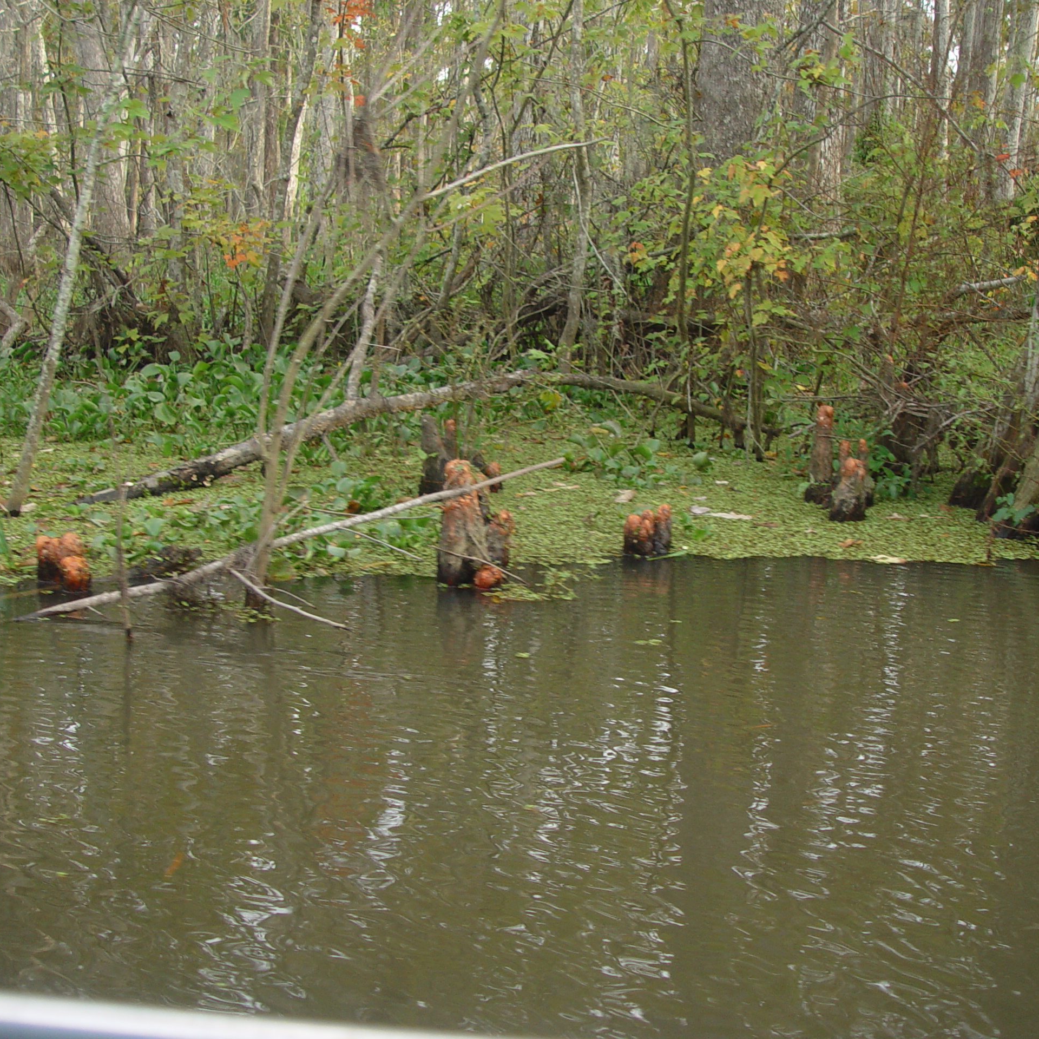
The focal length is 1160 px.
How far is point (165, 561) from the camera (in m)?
4.836
